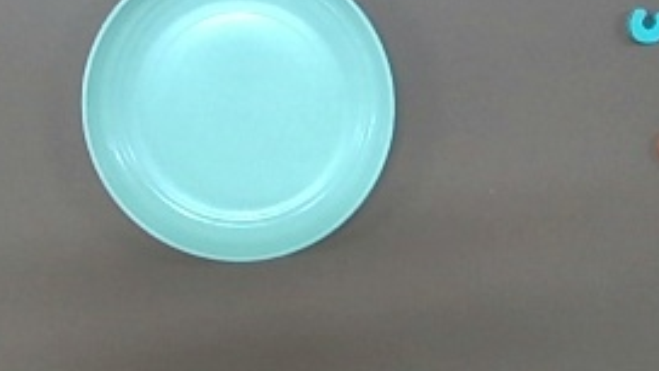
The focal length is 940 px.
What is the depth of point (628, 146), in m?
0.622
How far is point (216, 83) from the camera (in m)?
0.607
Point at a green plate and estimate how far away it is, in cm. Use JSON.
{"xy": [236, 81], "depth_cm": 60.6}
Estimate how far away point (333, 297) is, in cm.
63.7
